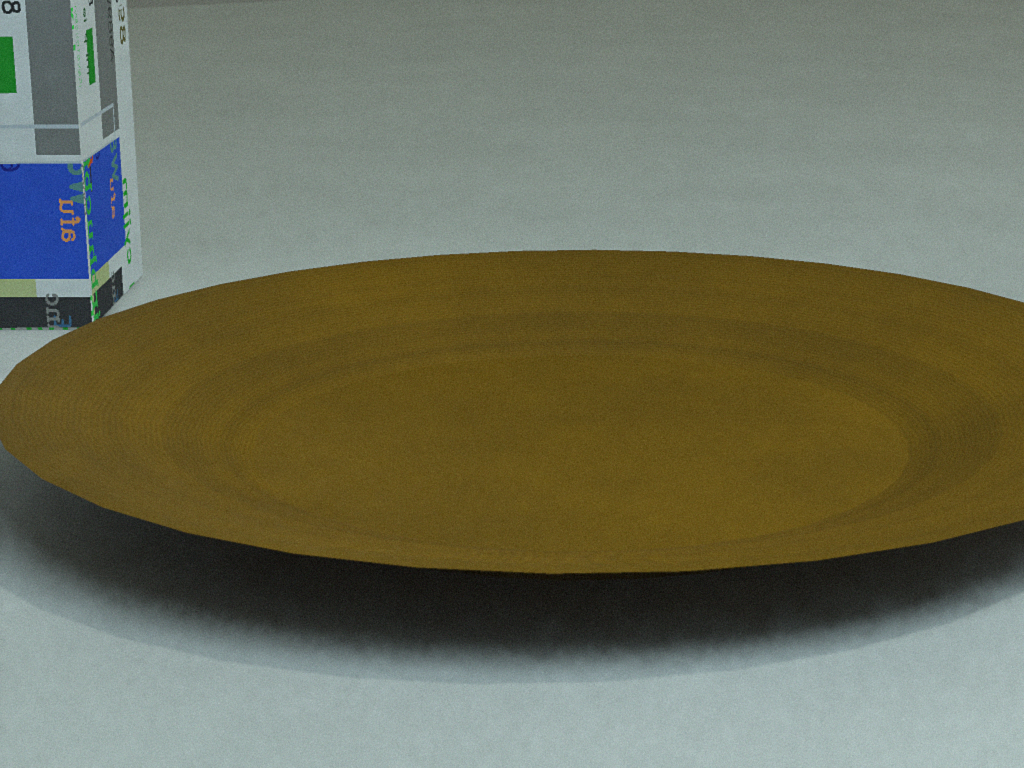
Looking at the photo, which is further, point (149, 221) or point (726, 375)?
point (149, 221)

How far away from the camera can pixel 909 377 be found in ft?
1.407

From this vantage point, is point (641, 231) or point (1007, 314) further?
point (641, 231)

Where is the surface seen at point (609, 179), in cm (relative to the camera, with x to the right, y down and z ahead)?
(3.4, -7.1, 70.9)

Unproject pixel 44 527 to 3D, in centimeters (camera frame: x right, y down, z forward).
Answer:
(-8.4, 2.6, 36.9)

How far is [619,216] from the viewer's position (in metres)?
0.645

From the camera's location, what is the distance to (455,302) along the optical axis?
0.482 metres

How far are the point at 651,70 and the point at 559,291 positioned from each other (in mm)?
535

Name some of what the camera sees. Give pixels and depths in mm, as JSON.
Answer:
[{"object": "plate", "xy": [543, 412], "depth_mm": 421}]

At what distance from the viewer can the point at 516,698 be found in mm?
296

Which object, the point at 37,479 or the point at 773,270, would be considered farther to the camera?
the point at 773,270

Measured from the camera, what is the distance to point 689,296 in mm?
483

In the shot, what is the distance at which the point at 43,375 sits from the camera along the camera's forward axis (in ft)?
1.321

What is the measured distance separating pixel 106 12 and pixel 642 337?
6.58 inches

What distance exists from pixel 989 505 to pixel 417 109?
58.2 cm

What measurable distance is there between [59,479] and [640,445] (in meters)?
0.118

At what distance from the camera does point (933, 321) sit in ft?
1.477

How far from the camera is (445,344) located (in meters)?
0.466
